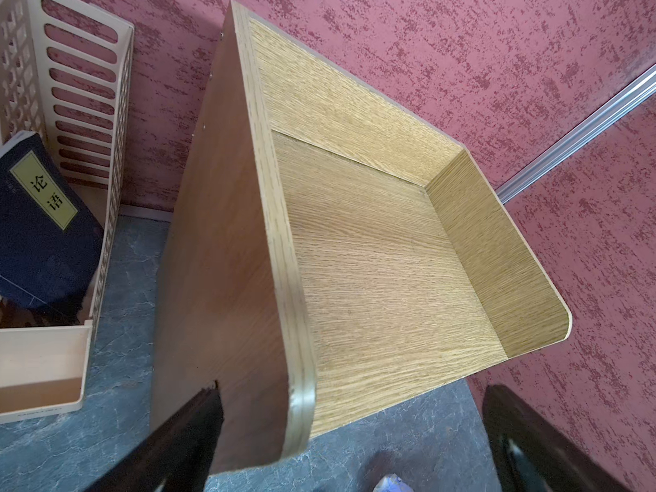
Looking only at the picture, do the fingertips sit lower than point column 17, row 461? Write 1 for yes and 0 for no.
0
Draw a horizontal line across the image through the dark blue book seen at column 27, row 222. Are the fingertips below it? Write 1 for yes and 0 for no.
1
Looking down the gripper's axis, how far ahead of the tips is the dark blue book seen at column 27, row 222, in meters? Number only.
0.21
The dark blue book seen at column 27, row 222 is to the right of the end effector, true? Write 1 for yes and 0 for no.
0
